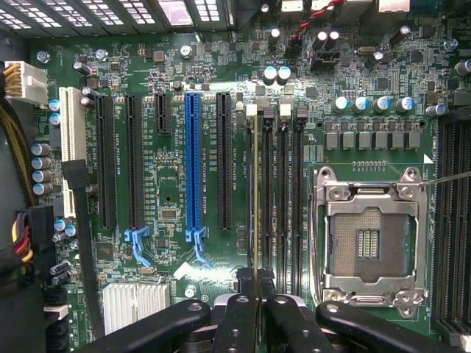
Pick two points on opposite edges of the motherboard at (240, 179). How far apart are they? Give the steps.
Physical size ≈ 27.0 cm
Edges: (36, 187), (436, 173)
Size in pixels = √((436 − 36)² + (187 − 173)²) = 400 px
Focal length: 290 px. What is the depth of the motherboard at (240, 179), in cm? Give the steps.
Depth = focal length × physical size ÷ size in pixels = 290 × 27.0 ÷ 400 = 19.6 cm
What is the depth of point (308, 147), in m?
0.192
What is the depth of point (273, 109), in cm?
17.4
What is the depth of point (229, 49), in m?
0.192
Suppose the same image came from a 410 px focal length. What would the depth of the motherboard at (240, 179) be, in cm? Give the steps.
Depth = focal length × physical size ÷ size in pixels = 410 × 27.0 ÷ 400 = 27.7 cm
